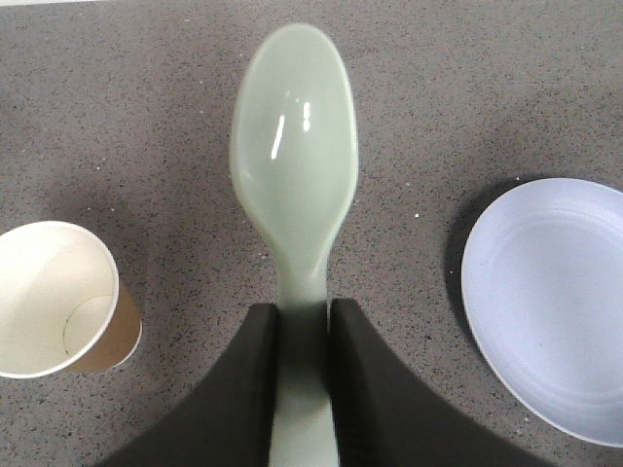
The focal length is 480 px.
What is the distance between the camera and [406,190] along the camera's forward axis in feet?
1.51

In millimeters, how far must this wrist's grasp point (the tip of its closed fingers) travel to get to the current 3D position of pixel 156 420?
301

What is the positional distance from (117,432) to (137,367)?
4.8 centimetres

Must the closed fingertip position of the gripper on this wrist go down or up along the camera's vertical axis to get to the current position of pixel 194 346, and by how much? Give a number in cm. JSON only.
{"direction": "down", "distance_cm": 7.6}

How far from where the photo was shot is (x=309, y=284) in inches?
4.55

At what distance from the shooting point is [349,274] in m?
0.42

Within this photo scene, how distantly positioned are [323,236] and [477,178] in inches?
15.33

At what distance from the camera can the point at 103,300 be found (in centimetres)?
40.0

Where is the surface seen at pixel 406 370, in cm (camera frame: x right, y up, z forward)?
(1.8, -2.7, 8.5)

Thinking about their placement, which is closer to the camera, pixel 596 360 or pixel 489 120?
pixel 596 360

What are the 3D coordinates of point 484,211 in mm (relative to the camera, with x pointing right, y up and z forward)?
(159, 4, 423)

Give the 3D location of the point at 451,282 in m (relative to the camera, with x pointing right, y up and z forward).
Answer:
(0.130, -0.058, 0.422)

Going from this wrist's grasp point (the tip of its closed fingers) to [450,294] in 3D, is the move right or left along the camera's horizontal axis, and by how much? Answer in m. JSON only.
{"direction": "right", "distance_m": 0.127}

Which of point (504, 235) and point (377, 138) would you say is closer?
point (504, 235)

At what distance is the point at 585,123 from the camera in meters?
0.51

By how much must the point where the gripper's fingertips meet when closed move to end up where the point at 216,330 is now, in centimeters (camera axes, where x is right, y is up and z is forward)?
(-7.1, -6.5, 27.8)

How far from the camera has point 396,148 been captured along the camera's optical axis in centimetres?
47.9

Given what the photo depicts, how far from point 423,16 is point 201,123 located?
0.28 meters

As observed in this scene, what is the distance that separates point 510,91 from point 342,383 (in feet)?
1.65

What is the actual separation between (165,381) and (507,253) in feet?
1.01

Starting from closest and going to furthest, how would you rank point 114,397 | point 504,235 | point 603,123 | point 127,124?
point 114,397 → point 504,235 → point 127,124 → point 603,123

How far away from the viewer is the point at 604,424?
1.230 ft

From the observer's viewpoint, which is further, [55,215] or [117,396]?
[55,215]

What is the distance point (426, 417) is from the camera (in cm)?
7.0

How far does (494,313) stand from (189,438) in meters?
0.38

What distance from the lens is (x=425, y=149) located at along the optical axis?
0.48 meters

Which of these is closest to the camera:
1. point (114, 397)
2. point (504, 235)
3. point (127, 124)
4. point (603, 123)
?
point (114, 397)
